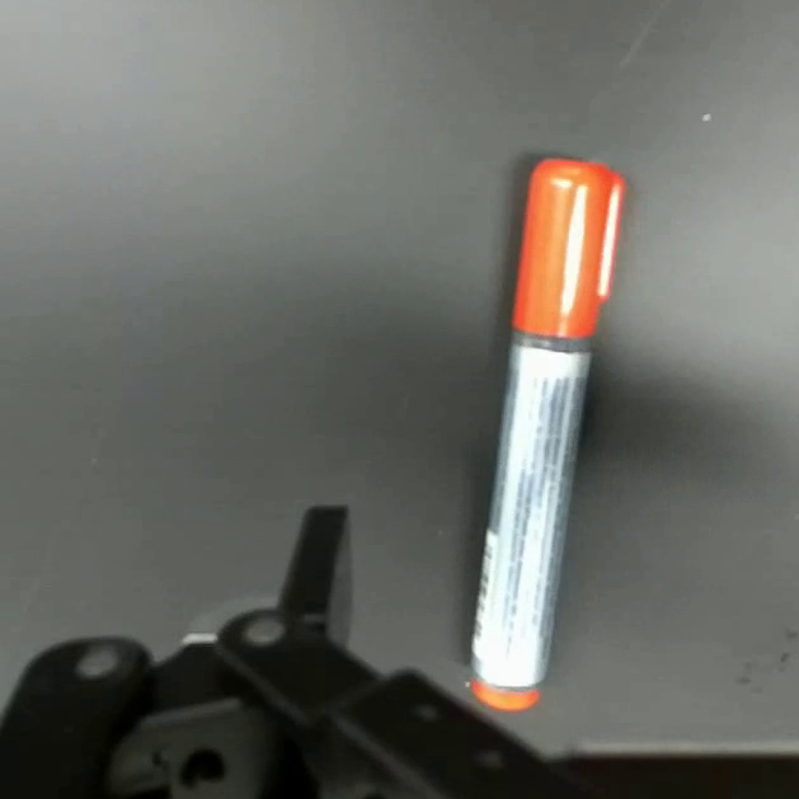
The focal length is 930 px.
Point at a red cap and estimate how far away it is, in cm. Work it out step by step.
Location: (576, 188)
Endpoints: (555, 337), (580, 161)
Span in pixels = √((580 − 555)² + (337 − 161)²) = 178 px
Real span ≈ 3.7 cm
Depth = focal length × real span / span in pixels = 930 × 3.7 / 178 = 19.3 cm
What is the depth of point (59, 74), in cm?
20.7
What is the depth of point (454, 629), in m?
0.244
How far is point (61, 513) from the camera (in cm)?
23.9
